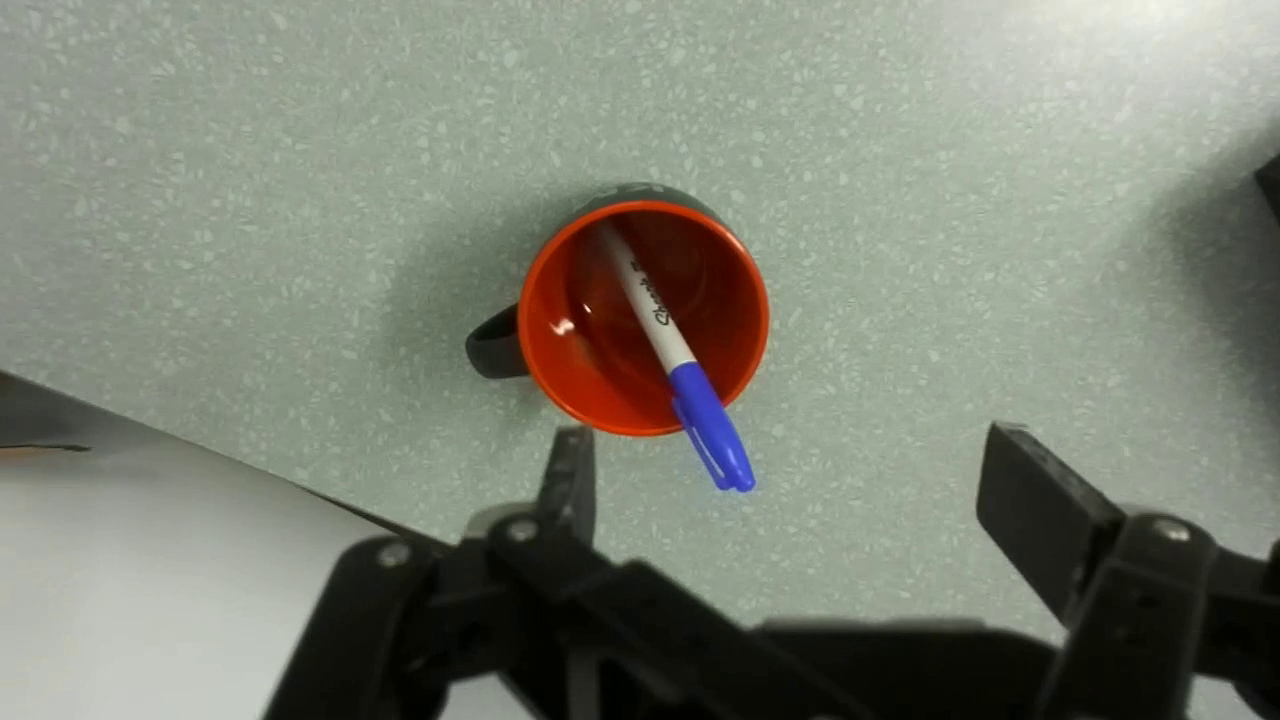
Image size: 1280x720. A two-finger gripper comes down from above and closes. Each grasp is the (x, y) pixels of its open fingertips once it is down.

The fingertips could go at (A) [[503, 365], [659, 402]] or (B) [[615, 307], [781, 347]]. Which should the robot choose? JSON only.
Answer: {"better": "B", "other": "finger_hits_object"}

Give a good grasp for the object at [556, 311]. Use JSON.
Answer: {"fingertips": [[524, 235], [764, 238]]}

